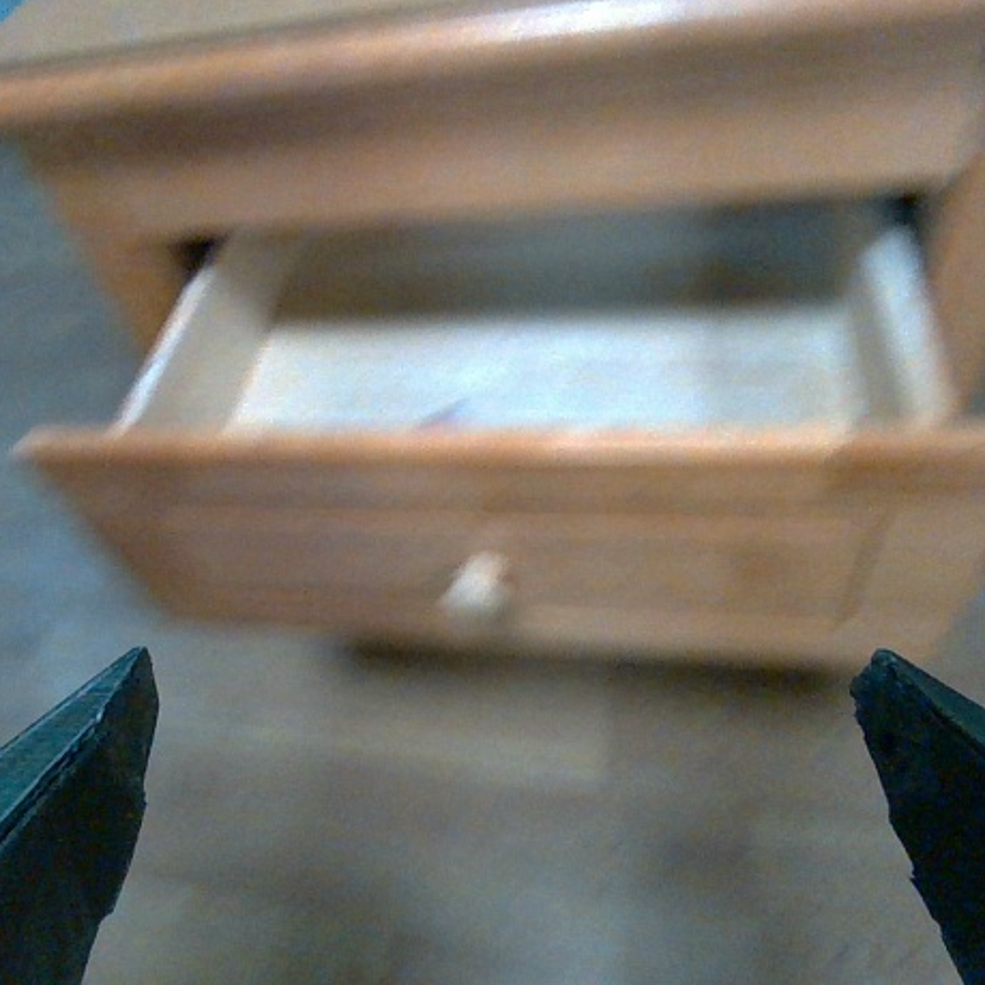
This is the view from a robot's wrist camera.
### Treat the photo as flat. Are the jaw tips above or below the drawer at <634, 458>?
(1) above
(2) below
2

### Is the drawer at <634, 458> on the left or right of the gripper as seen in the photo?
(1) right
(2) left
1

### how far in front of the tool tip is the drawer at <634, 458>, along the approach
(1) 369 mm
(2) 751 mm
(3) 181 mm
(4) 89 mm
3

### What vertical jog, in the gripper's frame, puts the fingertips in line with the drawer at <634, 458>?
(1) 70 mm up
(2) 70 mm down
2

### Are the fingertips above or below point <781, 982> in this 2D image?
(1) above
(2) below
1

